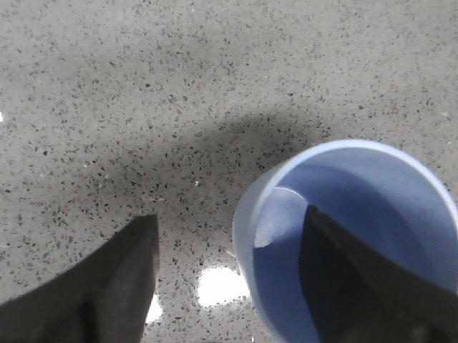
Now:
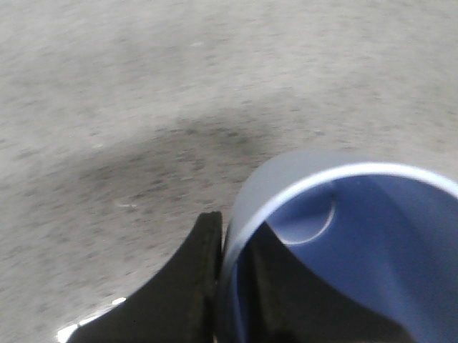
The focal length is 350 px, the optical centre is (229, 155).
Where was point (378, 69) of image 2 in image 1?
out of view
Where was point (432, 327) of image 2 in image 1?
out of view
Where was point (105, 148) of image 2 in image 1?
[253, 110]
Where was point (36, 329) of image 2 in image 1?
[176, 266]
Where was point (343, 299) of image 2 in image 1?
on the gripper
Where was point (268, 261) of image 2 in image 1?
on the gripper
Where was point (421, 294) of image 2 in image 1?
out of view
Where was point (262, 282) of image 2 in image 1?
on the gripper
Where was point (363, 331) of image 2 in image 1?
on the gripper
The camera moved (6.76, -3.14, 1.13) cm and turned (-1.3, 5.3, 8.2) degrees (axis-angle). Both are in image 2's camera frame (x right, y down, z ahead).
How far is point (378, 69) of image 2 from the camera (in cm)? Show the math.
Same point in image 1: out of view, so can't triangulate
Depth by eye ≈ 26.6 cm
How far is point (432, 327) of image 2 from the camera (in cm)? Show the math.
Same point in image 1: out of view, so can't triangulate
Depth by eye ≈ 12.5 cm
